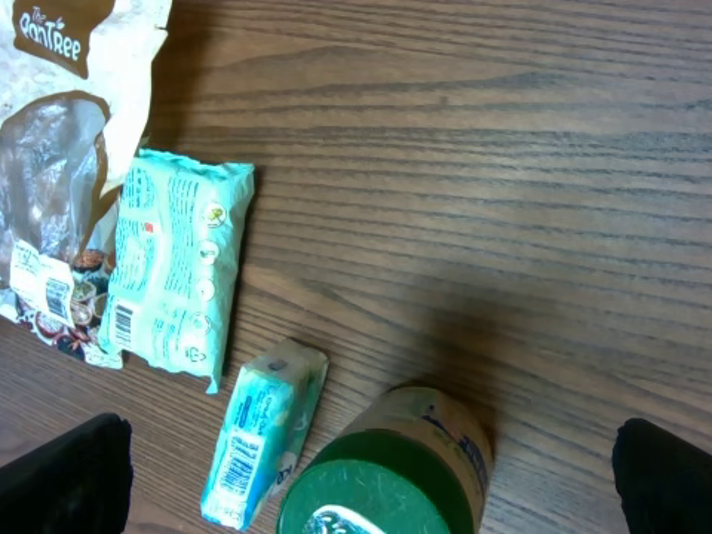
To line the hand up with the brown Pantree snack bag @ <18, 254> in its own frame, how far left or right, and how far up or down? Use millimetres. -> Go 212 millimetres left and 37 millimetres down.
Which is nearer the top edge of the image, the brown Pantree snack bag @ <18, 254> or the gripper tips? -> The brown Pantree snack bag @ <18, 254> is closer to the top edge than the gripper tips.
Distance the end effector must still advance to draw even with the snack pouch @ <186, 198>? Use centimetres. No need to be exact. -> I'd say 16 centimetres.
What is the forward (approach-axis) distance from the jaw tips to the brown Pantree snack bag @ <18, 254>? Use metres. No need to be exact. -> About 0.18 metres, forward only.
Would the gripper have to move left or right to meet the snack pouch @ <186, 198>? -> Left, that's it.
